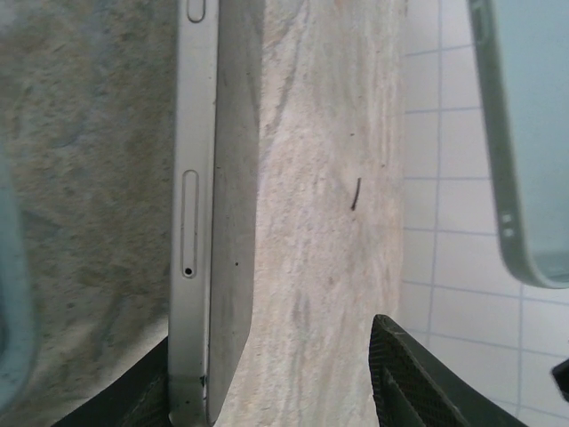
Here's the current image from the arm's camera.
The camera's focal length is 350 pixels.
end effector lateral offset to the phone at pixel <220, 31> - Left 13 mm.
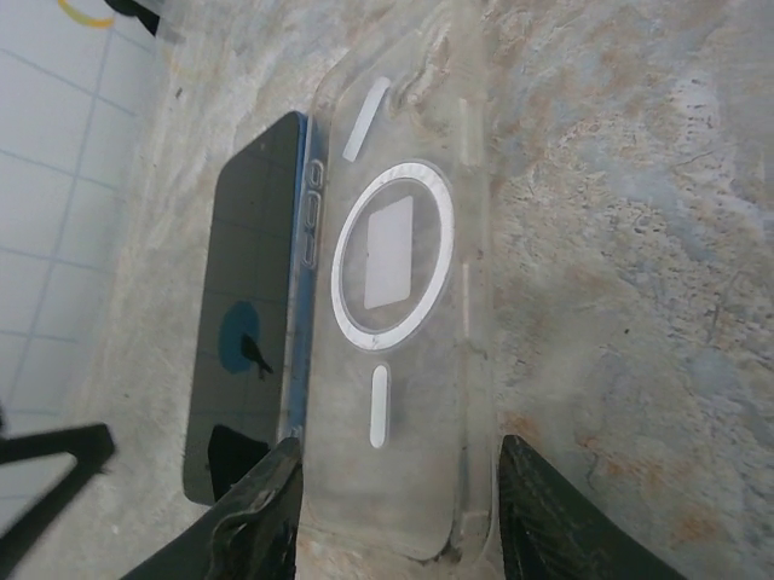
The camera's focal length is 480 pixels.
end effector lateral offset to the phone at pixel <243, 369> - Left 56 mm.
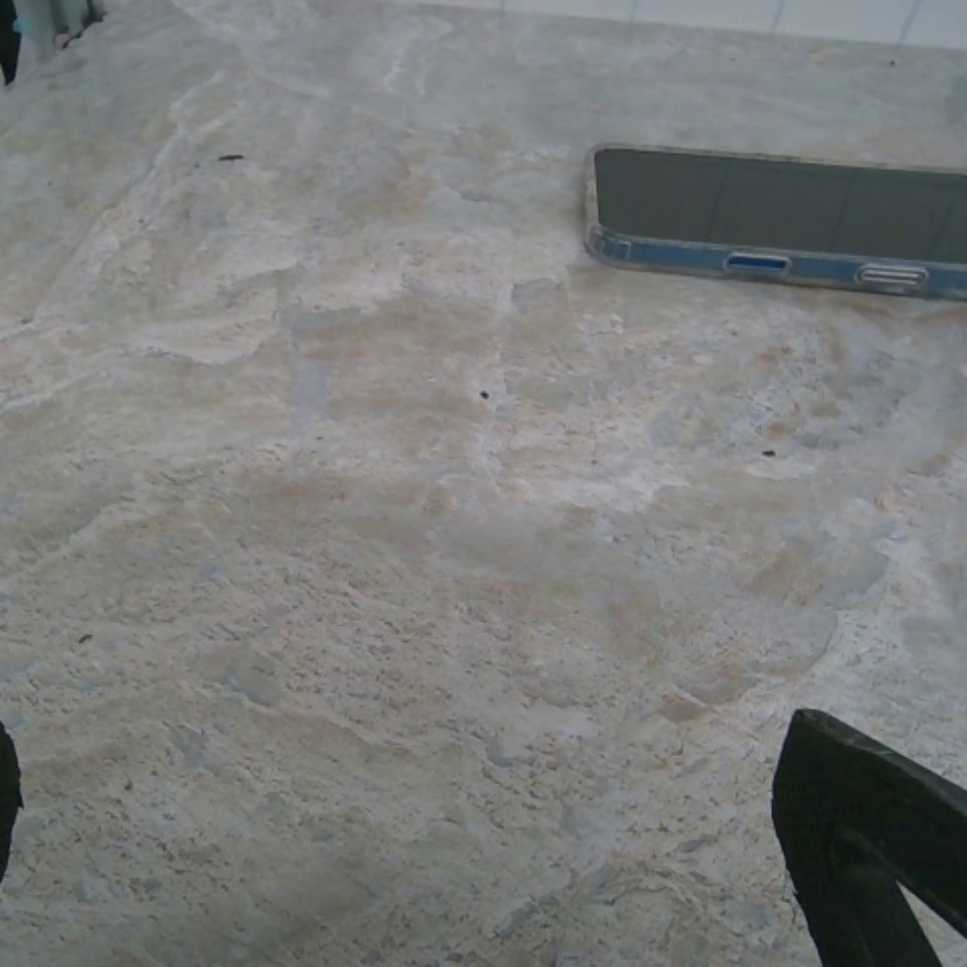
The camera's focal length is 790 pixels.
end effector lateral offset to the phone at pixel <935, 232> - Right 179 mm.
